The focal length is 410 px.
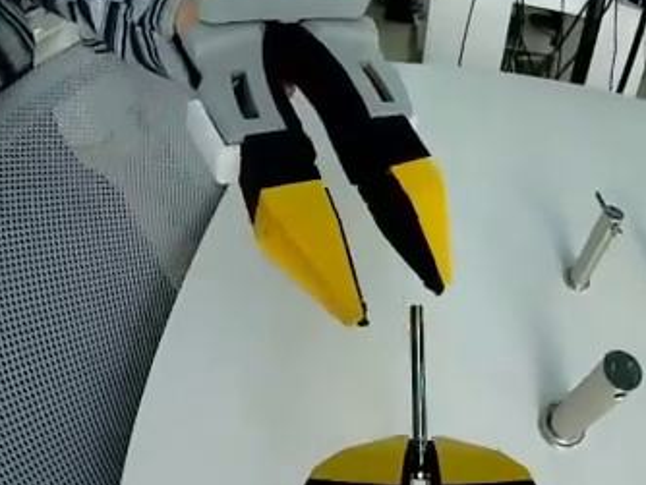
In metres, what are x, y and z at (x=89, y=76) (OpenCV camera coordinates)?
(-0.175, -0.119, 0.245)

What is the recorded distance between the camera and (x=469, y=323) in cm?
21.7

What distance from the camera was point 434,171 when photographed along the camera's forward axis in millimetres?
143

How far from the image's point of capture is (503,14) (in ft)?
5.17

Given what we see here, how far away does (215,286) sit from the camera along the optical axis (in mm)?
252

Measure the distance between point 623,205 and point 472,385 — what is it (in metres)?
0.23

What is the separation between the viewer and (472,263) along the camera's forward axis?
0.25m

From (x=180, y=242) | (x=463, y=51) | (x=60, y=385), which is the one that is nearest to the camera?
(x=60, y=385)

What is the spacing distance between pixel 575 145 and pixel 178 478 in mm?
430

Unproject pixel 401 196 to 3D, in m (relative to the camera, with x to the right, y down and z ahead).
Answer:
(0.027, -0.016, 0.138)

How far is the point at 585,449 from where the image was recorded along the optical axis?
153mm

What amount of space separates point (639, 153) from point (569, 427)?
351mm

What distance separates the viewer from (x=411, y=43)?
272.3 centimetres

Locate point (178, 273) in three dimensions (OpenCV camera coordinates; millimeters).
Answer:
(-110, 22, 297)

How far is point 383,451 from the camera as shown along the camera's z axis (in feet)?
0.32

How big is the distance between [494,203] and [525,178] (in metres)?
0.05

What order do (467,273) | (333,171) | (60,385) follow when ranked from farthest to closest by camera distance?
(333,171) → (467,273) → (60,385)

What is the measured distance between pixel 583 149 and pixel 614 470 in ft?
1.04

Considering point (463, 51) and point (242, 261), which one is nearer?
point (242, 261)

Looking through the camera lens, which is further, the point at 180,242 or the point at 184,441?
the point at 180,242

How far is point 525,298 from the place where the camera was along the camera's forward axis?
8.86 inches

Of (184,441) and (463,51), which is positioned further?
(463,51)

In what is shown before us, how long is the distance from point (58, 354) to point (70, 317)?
0.080 feet
